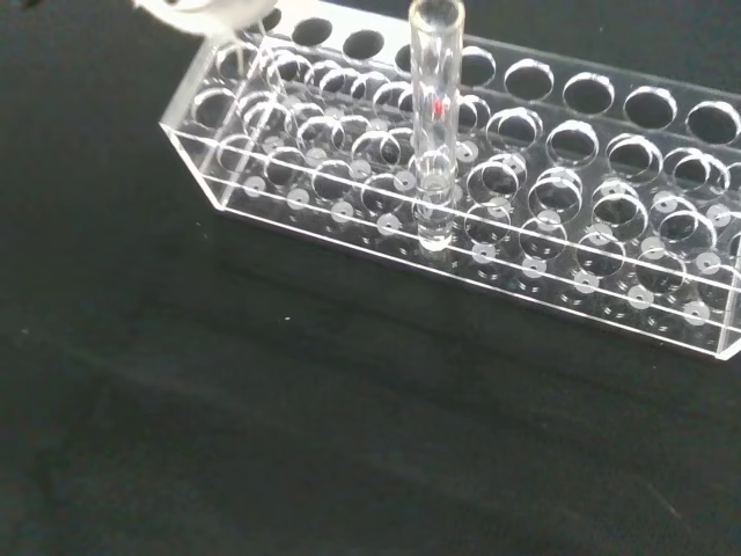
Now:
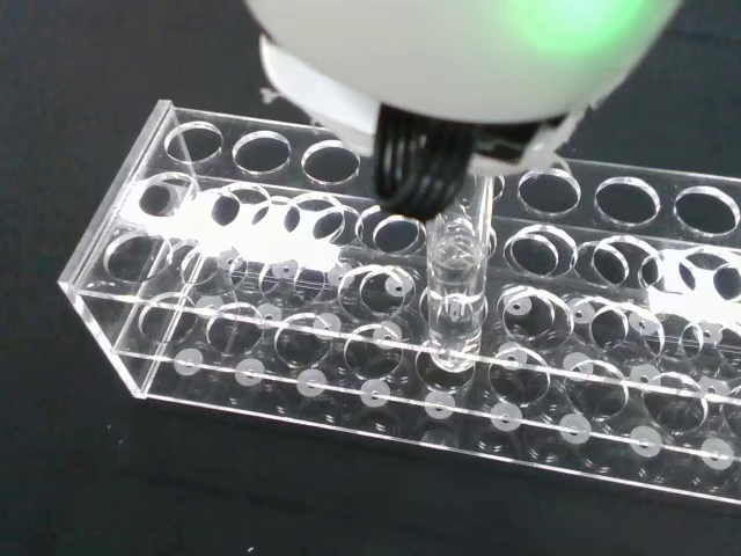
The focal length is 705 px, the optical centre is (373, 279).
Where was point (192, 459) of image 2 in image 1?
[253, 257]
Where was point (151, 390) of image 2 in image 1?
[227, 205]
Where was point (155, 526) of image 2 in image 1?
[225, 299]
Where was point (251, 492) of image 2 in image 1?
[292, 285]
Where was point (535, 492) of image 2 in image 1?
[494, 310]
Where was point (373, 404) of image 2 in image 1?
[386, 234]
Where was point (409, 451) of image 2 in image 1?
[407, 270]
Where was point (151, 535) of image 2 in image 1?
[222, 304]
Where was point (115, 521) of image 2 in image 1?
[199, 292]
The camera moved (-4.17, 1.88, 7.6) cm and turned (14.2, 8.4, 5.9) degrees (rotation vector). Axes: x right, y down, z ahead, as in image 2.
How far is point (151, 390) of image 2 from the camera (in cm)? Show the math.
Match in image 1: (227, 205)
Lens distortion: small
With the camera's turn undone = (227, 205) rotated by (-14.2, -8.4, -5.9) degrees = (115, 403)
Disparity in x = 115 - 151 = -36 px
Pixels from centre = 115 - 373 = -258 px
Depth = (focal length * move right - pixels from centre * move ahead) / disparity = (705 * (-4.17) - (-258) * 7.6) / (-36) = (-2939.85 - (-1960.8)) / (-36) = -979.05 / (-36) = 27.2 cm
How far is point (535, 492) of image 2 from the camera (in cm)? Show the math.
Match in image 1: (494, 310)
Lens distortion: small
With the camera's turn undone = (494, 310) rotated by (-14.2, -8.4, -5.9) degrees = (404, 481)
Disparity in x = 404 - 535 = -131 px
Pixels from centre = 404 - 373 = 31 px
Depth = (focal length * move right - pixels from centre * move ahead) / disparity = (705 * (-4.17) - 31 * 7.6) / (-131) = (-2939.85 - 235.6) / (-131) = -3175.45 / (-131) = 24.2 cm
